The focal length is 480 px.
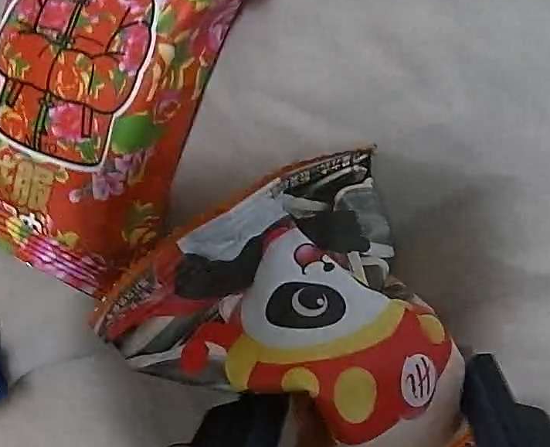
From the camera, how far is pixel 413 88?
0.348ft

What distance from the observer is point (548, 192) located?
0.339 feet

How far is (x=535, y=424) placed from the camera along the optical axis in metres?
0.073

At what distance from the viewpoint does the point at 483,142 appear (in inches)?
4.13

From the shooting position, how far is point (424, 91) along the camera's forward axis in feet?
0.347

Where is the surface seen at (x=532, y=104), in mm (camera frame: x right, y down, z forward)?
(61, -30, 100)

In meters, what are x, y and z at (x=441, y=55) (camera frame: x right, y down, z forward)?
(0.038, -0.040, 0.103)

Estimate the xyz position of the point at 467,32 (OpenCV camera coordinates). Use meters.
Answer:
(0.044, -0.046, 0.100)

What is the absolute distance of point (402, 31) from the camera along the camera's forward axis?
4.08 inches

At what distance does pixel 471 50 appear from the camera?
10.1cm

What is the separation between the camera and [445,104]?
0.345 feet

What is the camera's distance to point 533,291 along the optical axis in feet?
0.357
